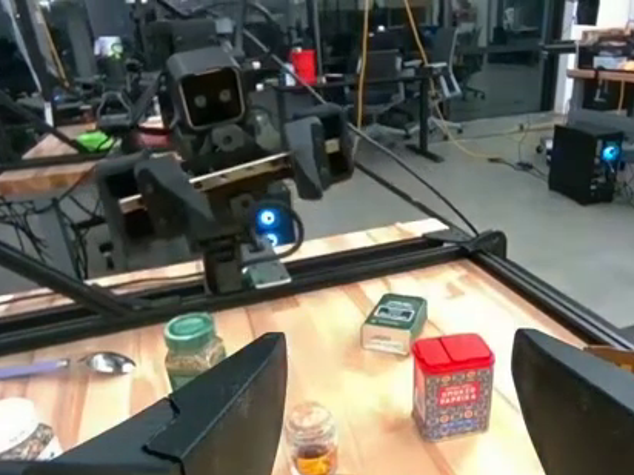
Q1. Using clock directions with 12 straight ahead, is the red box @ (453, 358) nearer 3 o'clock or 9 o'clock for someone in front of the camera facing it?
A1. 9 o'clock.

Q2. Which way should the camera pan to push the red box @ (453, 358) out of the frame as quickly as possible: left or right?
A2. Left.

